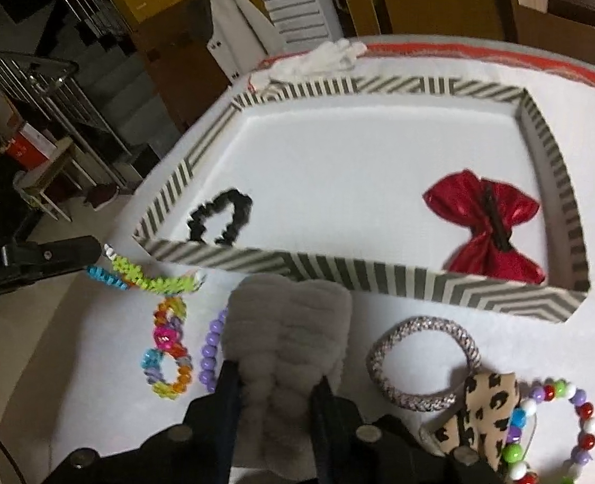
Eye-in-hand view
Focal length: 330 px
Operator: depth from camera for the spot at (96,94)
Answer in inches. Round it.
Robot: 86 in
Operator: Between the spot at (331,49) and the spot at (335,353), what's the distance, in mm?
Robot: 507 mm
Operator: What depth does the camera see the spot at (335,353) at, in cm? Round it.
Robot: 11 cm
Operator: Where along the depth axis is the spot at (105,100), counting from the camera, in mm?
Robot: 2232 mm
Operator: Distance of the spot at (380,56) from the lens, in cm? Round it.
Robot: 42 cm
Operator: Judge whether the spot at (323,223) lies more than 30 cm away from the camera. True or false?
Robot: false
